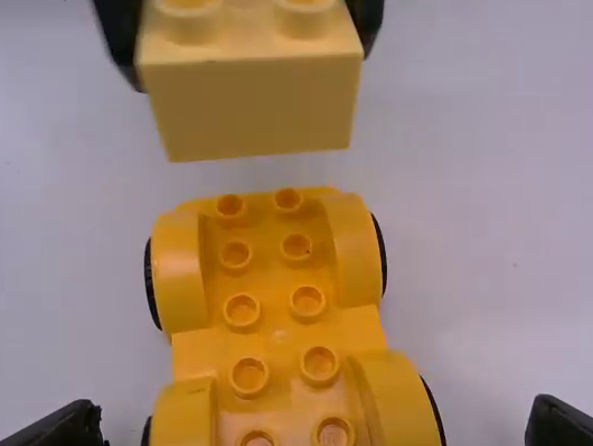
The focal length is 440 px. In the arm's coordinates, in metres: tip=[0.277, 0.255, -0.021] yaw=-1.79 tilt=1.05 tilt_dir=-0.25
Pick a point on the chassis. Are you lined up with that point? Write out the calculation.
Chassis: pixel (280, 334)
Spot straight below the gripper: (314, 422)
Offset right in the image ~ -0.008 m
Offset up in the image ~ 0.021 m
Image right, in the arm's axes = (cos(yaw), sin(yaw)) = (cos(-1.79), sin(-1.79)) = (-0.217, -0.976)
Image up, in the arm's axes = (-sin(yaw), cos(yaw)) = (0.976, -0.217)
Move = offset right * image right + offset up * image up = -0.008 * (-0.217, -0.976) + 0.021 * (0.976, -0.217) = (0.022, 0.003) m
Target = tip + move = (0.277, 0.255) + (0.022, 0.003) = (0.299, 0.258) m
Distance to move = sqrt(0.022**2 + 0.003**2) = 0.022 m
Lined up (within 0.02 m)? 0.022 >= 0.02, so no
